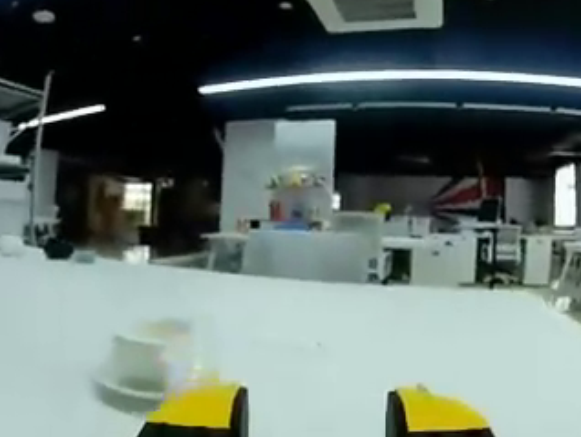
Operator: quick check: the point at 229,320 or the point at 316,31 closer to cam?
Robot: point at 229,320
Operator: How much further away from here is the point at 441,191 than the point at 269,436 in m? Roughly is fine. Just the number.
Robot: 4.5
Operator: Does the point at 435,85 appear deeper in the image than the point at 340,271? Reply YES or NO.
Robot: YES.
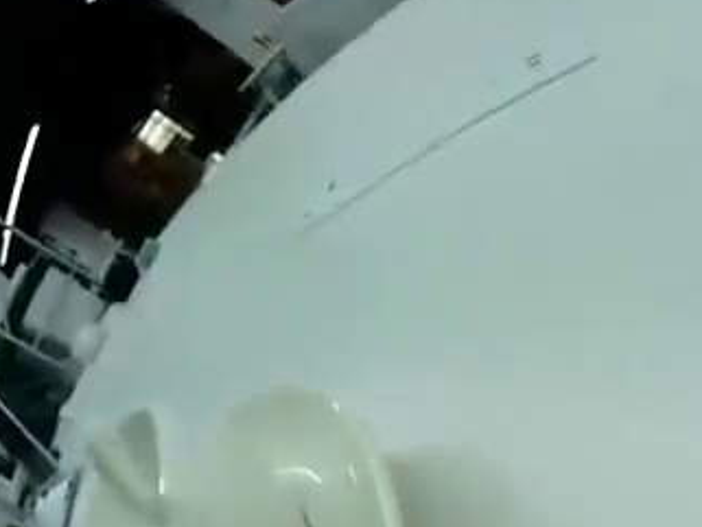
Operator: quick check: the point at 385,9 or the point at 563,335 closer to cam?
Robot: point at 563,335
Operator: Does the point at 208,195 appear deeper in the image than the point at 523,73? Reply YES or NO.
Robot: YES.
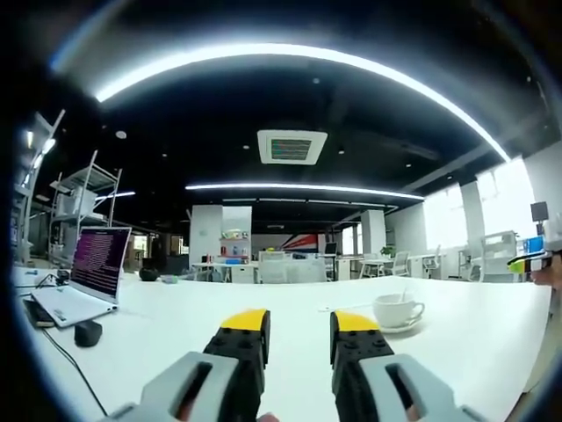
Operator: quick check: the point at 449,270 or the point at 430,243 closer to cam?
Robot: point at 449,270
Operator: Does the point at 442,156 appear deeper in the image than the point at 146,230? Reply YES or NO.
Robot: NO.
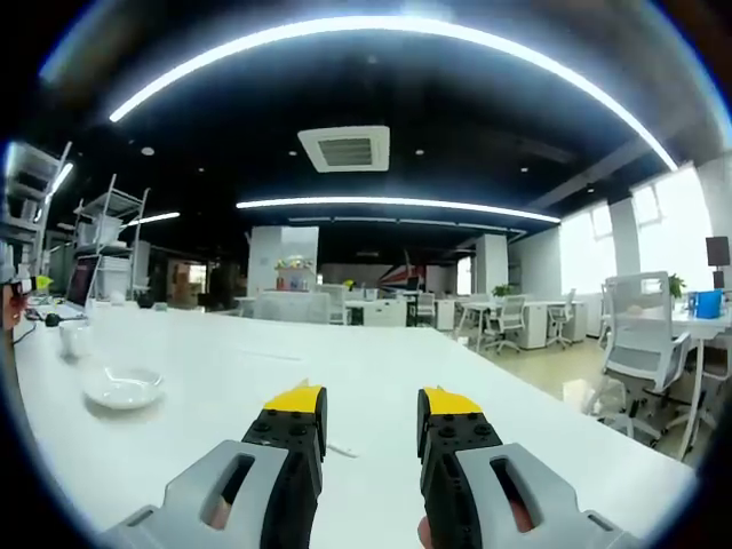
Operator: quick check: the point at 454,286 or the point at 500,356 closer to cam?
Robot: point at 500,356
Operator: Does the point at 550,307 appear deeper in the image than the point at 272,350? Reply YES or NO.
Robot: YES.
